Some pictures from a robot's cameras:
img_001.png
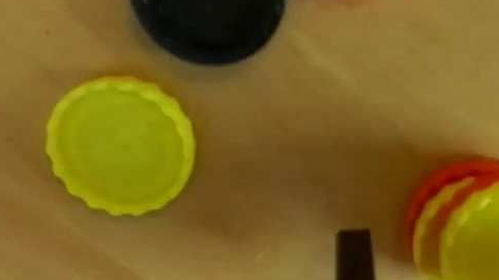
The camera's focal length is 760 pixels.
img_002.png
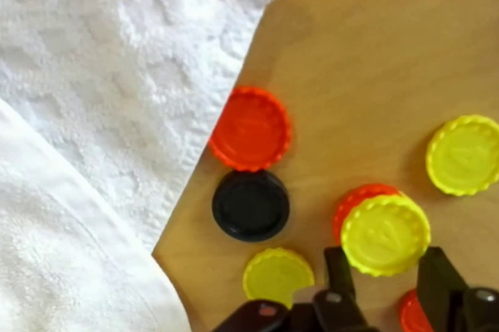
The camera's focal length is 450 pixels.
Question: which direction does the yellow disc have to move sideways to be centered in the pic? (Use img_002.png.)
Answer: left

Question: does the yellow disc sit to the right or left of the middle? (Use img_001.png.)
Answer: left

